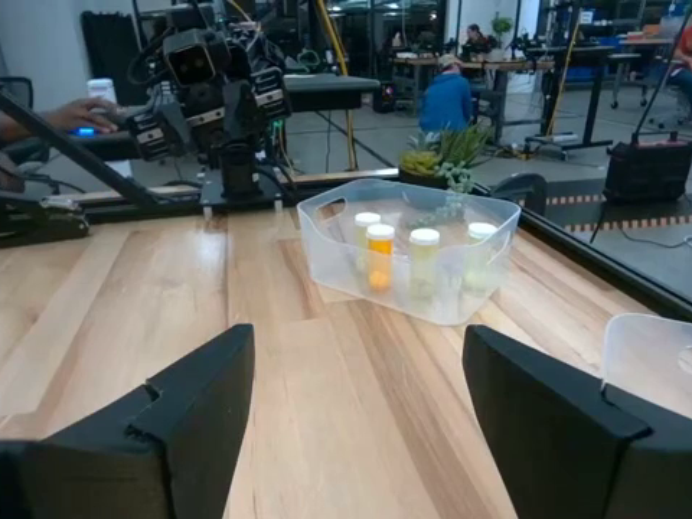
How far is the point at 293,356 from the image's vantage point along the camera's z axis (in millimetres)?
393

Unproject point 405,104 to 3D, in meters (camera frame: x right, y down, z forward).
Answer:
(0.543, -1.423, 4.317)

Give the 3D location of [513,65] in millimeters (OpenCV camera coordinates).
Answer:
(1251, -1452, 3546)

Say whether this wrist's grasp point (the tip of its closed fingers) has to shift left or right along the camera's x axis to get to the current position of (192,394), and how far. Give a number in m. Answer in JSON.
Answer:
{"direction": "left", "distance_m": 0.028}

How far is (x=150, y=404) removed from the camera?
0.065 meters

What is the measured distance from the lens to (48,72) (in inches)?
148.24

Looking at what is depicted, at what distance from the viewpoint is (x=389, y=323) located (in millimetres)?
434

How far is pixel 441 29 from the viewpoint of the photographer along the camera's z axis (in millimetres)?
4180

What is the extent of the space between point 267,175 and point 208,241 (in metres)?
0.168

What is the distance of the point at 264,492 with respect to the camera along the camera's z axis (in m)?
0.275

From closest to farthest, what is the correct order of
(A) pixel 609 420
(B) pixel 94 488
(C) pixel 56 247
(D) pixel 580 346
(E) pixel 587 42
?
(B) pixel 94 488
(A) pixel 609 420
(D) pixel 580 346
(C) pixel 56 247
(E) pixel 587 42

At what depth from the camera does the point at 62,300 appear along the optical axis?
482 mm

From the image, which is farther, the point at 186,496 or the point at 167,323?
the point at 167,323

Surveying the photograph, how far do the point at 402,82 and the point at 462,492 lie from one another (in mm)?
4364

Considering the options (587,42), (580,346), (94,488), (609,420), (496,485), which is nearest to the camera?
(94,488)

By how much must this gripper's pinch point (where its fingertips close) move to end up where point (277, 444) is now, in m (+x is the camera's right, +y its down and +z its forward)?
(-0.051, 0.104, 0.198)

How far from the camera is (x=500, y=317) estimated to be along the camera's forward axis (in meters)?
0.436

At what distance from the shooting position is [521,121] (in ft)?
12.950

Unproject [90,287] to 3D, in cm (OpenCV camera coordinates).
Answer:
(-28.8, 3.1, 50.9)

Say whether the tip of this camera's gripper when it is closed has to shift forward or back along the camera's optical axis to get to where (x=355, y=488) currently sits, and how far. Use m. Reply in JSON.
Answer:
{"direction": "forward", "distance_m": 0.168}

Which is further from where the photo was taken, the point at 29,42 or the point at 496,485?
the point at 29,42

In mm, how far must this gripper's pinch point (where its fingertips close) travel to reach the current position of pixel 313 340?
309

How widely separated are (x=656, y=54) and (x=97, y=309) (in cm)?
459.3

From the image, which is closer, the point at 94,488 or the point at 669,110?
the point at 94,488

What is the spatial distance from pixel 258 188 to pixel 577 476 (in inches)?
27.40

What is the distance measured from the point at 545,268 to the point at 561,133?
380.2cm

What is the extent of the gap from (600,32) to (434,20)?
1333 millimetres
